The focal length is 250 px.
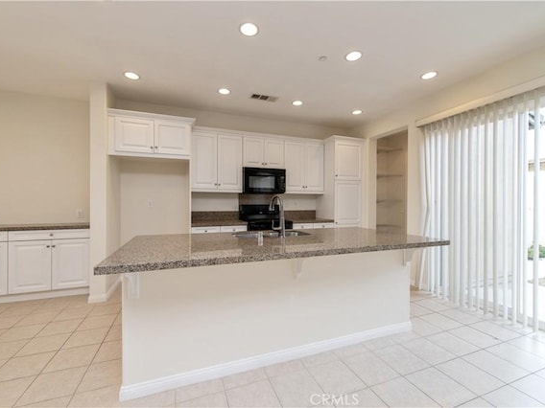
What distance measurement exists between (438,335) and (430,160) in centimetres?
211

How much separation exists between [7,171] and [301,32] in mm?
4016

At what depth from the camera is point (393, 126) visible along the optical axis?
12.8 feet

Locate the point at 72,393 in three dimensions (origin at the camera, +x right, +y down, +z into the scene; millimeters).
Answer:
(-1256, 1188, 1549)

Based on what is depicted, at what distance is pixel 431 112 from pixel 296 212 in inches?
99.1

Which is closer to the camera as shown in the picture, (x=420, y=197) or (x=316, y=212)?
(x=420, y=197)

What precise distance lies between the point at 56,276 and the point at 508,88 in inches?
214

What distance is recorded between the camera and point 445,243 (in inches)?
79.5

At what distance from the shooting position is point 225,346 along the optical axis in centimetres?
175

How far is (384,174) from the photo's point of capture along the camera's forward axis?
549 cm

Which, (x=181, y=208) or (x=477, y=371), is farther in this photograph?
(x=181, y=208)

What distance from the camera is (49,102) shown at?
3349mm

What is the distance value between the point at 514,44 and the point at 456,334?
2.65m

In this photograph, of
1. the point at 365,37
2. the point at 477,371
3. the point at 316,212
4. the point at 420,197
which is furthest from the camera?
the point at 316,212

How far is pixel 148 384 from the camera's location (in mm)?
1556

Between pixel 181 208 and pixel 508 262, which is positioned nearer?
pixel 508 262

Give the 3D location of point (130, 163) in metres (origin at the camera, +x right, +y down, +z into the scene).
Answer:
(-2.11, -0.61, 3.68)

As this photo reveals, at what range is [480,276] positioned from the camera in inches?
113

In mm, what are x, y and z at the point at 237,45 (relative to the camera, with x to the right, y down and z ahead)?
(-317, -1434, 2243)

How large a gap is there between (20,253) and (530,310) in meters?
5.63

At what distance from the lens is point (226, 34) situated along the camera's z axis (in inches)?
82.6

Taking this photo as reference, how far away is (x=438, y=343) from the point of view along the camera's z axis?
2.17 metres

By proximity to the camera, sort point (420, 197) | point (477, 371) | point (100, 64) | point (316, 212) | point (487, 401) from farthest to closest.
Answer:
point (316, 212) > point (420, 197) > point (100, 64) > point (477, 371) > point (487, 401)
